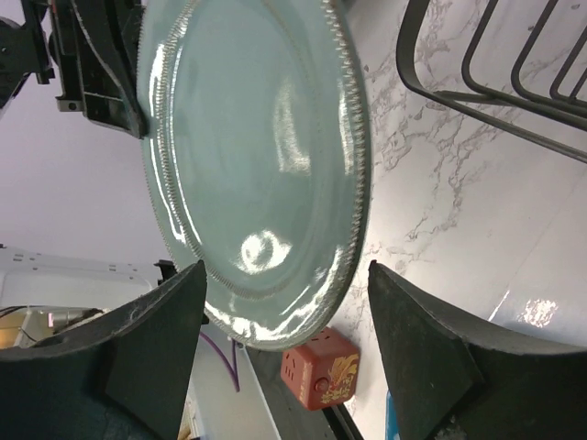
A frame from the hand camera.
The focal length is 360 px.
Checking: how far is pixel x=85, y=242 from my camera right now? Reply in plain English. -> The estimated depth of pixel x=85, y=242 from the camera is 77.3 cm.
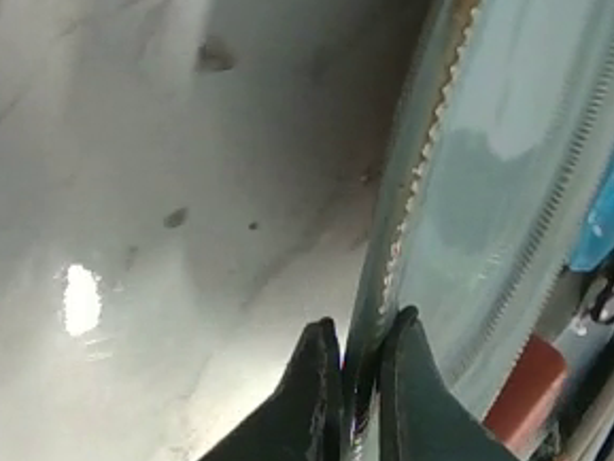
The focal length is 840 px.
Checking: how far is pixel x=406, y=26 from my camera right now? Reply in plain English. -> The estimated depth of pixel x=406, y=26 from the camera is 18.7 cm.
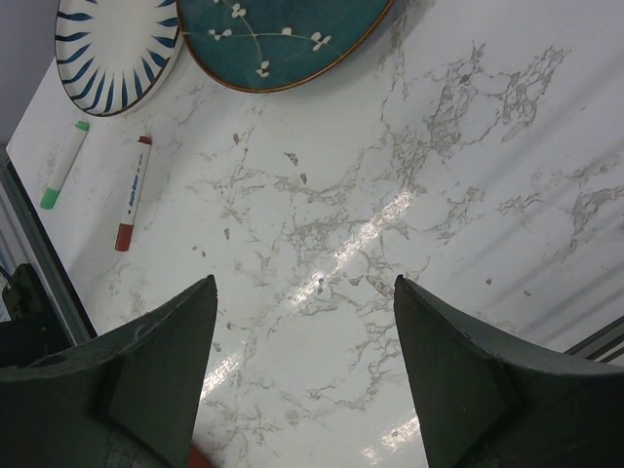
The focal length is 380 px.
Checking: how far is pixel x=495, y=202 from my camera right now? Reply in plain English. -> The estimated depth of pixel x=495, y=202 from the camera is 24.5 cm.
